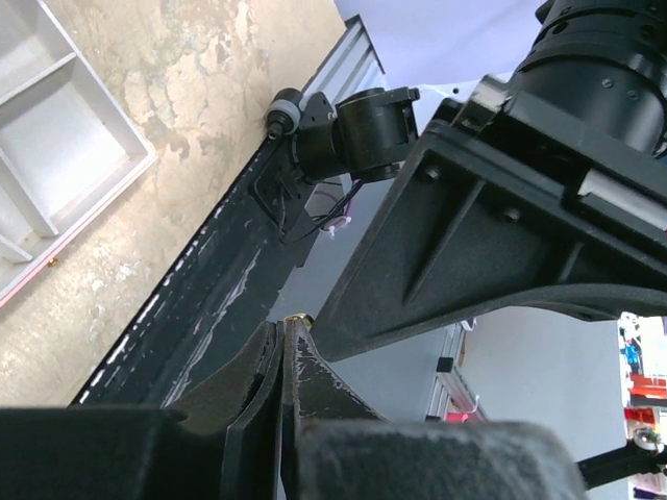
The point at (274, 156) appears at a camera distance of 484 mm.
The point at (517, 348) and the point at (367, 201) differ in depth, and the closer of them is the point at (367, 201).
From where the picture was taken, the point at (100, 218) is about 325 mm away.
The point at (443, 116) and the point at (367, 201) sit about 491 mm from each other.
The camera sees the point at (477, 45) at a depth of 660 mm.
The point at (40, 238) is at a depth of 280 mm.
